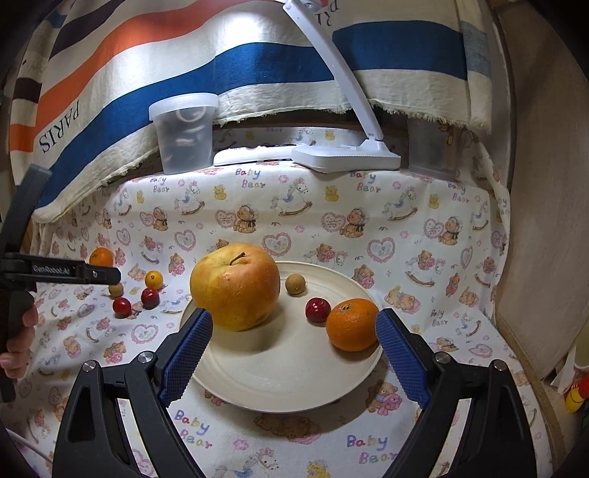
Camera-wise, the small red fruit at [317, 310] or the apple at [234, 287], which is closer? the apple
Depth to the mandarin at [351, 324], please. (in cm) 17.1 centimetres
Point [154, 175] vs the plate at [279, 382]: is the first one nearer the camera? no
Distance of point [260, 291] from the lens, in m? 0.180 metres
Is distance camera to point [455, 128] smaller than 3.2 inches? no
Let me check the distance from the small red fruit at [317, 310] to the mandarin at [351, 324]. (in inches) 2.0 inches
